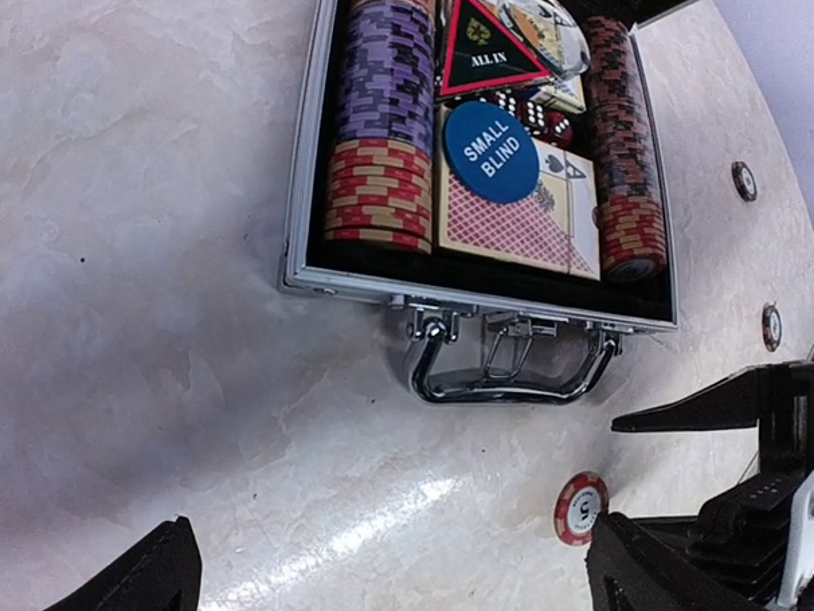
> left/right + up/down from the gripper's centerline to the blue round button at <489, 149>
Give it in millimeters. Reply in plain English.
The alignment correction needed for the blue round button at <489, 149> in the gripper's frame is 43 mm to the right and 67 mm up.
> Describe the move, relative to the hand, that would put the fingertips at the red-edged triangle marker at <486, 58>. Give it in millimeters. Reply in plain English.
In the end effector's own frame, reaching the red-edged triangle marker at <486, 58> takes a move of 45 mm to the right, 107 mm up and 155 mm forward.
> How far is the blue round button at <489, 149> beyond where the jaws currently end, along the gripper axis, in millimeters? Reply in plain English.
The forward distance from the fingertips along the gripper's axis to the blue round button at <489, 149> is 138 mm.
